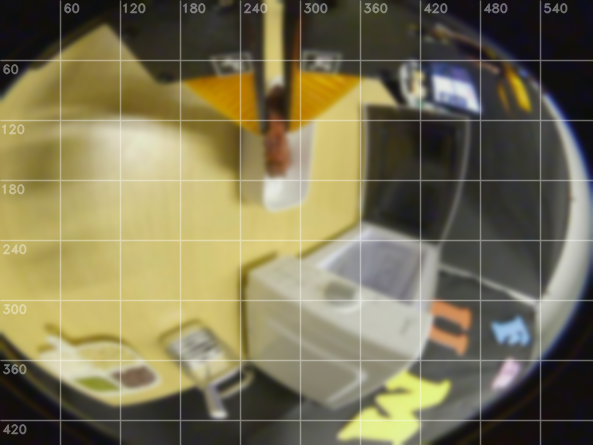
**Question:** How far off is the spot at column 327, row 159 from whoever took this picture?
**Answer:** About 367 millimetres.

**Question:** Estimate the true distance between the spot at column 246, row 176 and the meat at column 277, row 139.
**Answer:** About 85 millimetres.

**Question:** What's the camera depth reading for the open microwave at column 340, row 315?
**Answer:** About 201 millimetres.

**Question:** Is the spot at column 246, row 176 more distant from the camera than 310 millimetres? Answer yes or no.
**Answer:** No.

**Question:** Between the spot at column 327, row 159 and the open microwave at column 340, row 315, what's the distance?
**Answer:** About 291 millimetres.

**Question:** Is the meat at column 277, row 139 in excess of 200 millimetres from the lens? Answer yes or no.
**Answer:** No.

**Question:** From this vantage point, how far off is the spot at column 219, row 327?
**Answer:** About 289 millimetres.

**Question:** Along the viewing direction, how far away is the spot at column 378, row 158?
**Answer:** About 459 millimetres.

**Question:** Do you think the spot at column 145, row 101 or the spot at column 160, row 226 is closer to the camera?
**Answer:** The spot at column 145, row 101.

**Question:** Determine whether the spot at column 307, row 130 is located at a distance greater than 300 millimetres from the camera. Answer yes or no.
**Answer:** No.

